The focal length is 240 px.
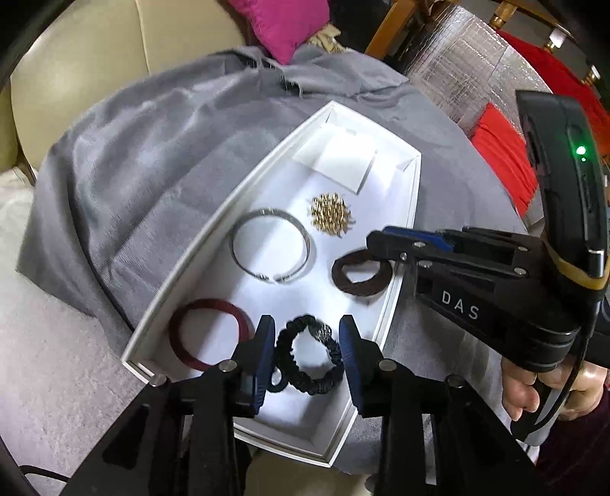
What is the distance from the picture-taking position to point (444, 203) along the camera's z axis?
1.037 ft

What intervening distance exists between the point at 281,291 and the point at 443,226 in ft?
0.81

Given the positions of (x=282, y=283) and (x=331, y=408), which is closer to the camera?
(x=331, y=408)

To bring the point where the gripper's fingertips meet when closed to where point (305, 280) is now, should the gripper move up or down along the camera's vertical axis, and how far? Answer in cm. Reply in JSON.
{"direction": "up", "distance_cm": 2.0}

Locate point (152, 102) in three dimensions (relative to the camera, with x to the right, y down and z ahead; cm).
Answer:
(-20.7, -21.7, 21.3)

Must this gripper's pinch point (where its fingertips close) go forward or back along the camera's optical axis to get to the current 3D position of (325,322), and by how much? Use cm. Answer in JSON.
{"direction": "forward", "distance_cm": 4.0}

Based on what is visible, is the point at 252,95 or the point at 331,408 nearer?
the point at 331,408

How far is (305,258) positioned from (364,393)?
0.13 m

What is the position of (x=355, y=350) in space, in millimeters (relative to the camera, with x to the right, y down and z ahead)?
(21, 36, 89)

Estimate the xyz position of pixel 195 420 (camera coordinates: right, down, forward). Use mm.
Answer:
(-31, 46, 50)

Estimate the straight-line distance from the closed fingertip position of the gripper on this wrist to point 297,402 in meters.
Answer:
0.06

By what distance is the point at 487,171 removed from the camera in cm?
56.8

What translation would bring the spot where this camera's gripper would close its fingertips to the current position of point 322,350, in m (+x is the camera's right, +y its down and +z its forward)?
(0.013, 0.028, 0.027)

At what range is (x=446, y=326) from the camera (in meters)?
0.20

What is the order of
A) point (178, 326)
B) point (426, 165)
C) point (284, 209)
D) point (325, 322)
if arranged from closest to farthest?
point (178, 326)
point (325, 322)
point (284, 209)
point (426, 165)

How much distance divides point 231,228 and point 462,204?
0.41m

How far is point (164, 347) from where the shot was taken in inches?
5.02

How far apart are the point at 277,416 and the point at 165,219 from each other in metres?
0.18

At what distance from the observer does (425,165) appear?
0.36 metres

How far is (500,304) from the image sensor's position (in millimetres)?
59

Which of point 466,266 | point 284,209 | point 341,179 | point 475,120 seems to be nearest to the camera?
point 466,266

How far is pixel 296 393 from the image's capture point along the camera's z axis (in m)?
0.14

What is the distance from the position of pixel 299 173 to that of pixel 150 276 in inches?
6.65

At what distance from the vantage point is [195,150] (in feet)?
0.66

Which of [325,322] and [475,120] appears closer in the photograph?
[325,322]

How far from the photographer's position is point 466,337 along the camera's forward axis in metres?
0.20

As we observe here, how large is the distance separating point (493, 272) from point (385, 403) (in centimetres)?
7.5
